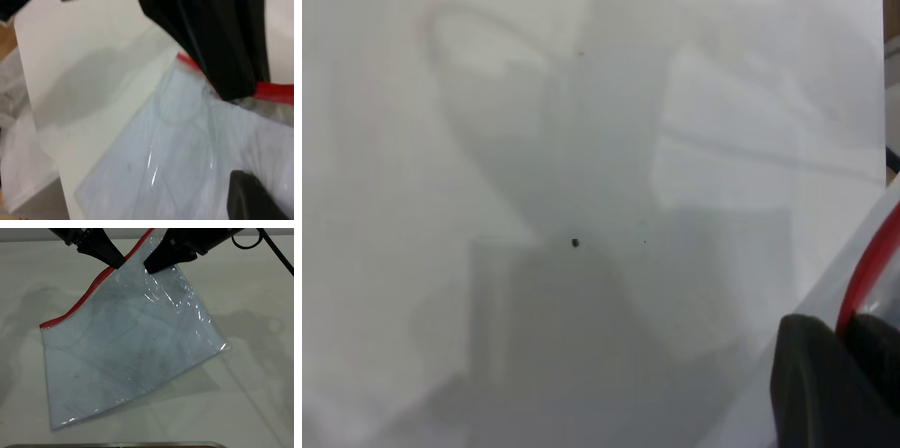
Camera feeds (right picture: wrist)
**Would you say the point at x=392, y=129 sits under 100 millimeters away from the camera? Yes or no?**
No

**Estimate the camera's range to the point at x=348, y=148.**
241 millimeters

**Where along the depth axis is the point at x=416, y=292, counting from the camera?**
241 millimeters

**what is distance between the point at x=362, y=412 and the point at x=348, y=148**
107 millimeters

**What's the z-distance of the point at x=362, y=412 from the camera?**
217 millimeters

